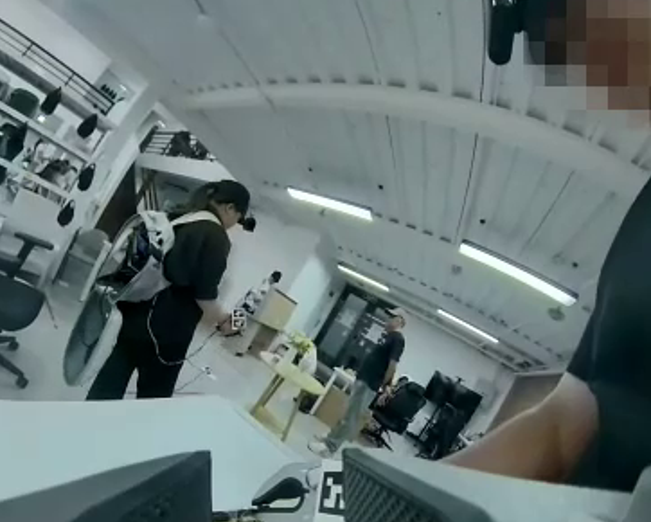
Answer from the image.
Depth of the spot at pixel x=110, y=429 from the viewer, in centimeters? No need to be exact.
It's roughly 30cm from the lens.
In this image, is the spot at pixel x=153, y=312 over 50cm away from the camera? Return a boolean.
true
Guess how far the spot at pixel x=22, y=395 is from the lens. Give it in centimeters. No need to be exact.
Maybe 74cm.
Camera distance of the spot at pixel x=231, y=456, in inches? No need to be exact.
It's roughly 18in from the lens.
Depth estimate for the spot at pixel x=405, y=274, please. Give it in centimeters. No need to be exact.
Estimated at 487cm.
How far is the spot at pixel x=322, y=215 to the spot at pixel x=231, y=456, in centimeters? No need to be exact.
425cm
